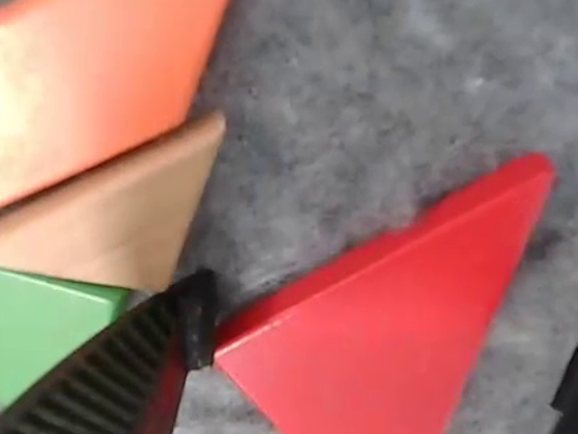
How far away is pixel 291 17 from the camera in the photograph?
0.086 metres

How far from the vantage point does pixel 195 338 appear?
0.351 feet

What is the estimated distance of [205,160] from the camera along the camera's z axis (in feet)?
0.298

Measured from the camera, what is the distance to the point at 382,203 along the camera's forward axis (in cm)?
10.4

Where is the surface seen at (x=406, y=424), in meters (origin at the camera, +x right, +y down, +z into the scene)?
(0.023, 0.040, 0.122)

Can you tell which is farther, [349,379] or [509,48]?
[349,379]

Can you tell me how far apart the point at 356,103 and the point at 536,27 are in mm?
27

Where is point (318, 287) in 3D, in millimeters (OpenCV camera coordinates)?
(5, 12, 105)

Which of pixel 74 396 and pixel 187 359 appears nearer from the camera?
pixel 74 396

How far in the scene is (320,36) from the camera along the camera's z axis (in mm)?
88

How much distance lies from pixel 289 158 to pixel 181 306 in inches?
1.30

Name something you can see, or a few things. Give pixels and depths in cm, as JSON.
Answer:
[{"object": "orange parallelogram", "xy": [80, 95], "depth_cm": 8.2}, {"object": "red triangle", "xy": [396, 334], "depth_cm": 10.9}]

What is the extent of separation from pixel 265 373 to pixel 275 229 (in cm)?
2.7

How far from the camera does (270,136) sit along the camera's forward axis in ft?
0.316

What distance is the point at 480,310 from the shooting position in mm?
107

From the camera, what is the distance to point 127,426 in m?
0.087
